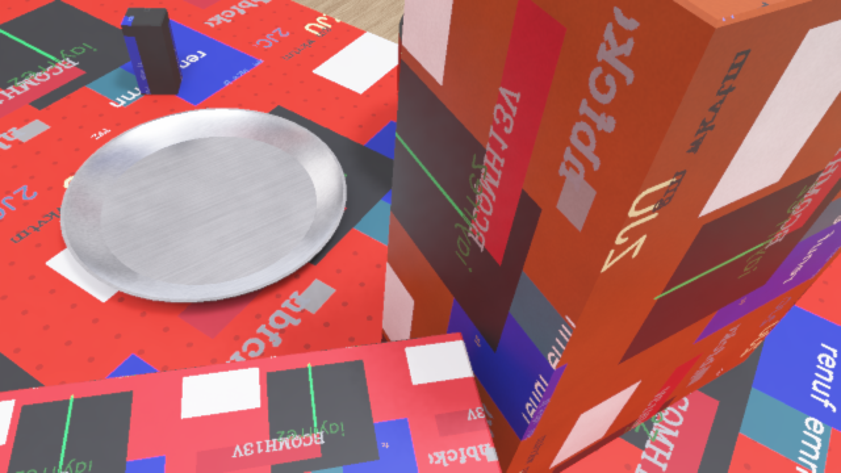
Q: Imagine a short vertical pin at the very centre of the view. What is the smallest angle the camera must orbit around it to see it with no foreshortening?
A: 48°.
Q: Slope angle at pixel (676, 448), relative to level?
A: 0°.
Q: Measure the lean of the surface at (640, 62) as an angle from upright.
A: 0°.
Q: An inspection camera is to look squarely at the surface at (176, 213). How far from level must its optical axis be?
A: 90°.
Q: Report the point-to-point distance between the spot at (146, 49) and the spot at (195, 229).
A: 131mm.
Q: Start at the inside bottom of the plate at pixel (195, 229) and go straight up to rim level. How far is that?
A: 9mm.
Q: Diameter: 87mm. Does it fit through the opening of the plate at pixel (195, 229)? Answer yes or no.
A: Yes.
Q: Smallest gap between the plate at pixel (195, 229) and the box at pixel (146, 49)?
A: 33mm.
